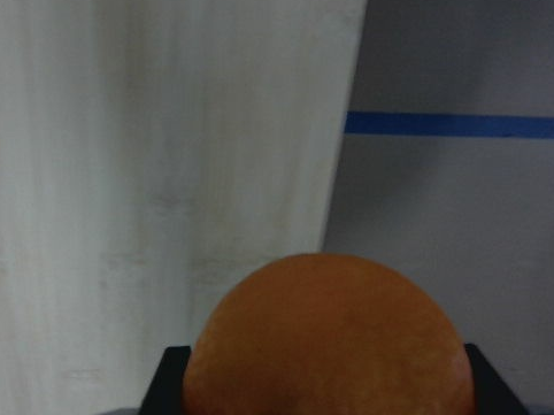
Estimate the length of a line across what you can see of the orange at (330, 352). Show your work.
Physical span ≈ 6.7 cm
Opposite edges: (193, 352), (464, 352)
Span in pixels = 464 − 193 = 271 px
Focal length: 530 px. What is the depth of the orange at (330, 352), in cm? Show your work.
Distance = focal length × physical span / span in pixels = 530 × 6.7 / 271 = 13.1 cm
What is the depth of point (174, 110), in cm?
19.1
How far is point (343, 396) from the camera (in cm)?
11.7
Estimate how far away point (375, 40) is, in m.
0.201
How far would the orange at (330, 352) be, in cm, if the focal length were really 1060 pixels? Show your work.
Distance = focal length × physical span / span in pixels = 1060 × 6.7 / 271 = 26.2 cm
